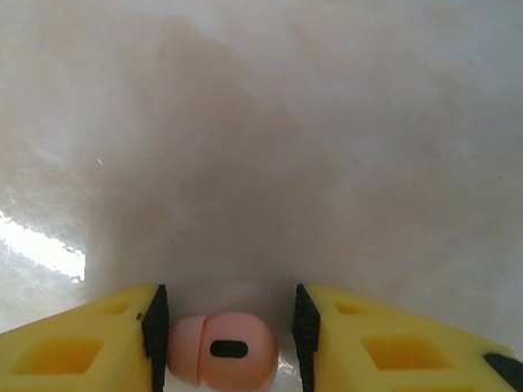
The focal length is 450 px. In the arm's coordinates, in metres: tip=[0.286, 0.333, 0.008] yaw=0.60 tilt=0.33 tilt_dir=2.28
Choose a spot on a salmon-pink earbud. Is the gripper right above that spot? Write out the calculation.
Salmon-pink earbud: pixel (222, 352)
Where the gripper would land: (234, 307)
Error right in the picture ≈ -0.003 m
Error up in the picture ≈ -0.004 m
Picture right, in the arm's axes = (cos(yaw), sin(yaw)) = (cos(0.60), sin(0.60)) = (0.825, 0.565)
Picture up, in the arm's axes = (-sin(yaw), cos(yaw)) = (-0.565, 0.825)
Move = error right × picture right + error up × picture up = -0.003 × (0.825, 0.565) + (-0.004) × (-0.565, 0.825) = (0.000, -0.005) m
New position = tip + move = (0.286, 0.333) + (0.000, -0.005) = (0.286, 0.328) m
Distance to move = √(0.000² + (-0.005)²) = 0.005 m
Lined up (within 0.02 m)? 0.005 < 0.02, so yes
